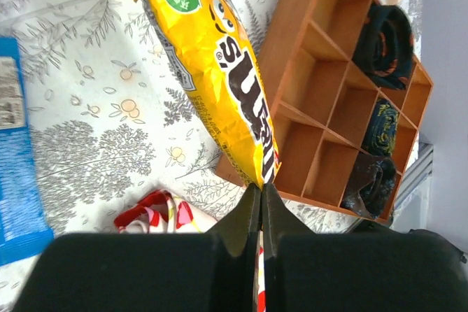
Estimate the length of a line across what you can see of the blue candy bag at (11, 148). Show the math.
Physical size ~ 14.5 cm
Edges: (11, 38), (11, 261)
Size in the image = 261 - 38 = 223 px
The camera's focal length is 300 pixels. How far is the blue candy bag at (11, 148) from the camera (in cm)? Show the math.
Depth = focal length * physical size / size in the image = 300 * 14.5 / 223 = 19.5 cm
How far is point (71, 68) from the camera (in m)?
0.21
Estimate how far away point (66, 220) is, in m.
0.23
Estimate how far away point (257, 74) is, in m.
0.12
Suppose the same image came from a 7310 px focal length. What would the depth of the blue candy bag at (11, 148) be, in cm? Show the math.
Depth = focal length * physical size / size in the image = 7310 * 14.5 / 223 = 475.3 cm
